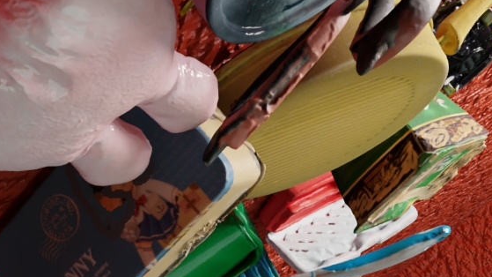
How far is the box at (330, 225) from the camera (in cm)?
89.7
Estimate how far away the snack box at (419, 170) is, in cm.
72.8
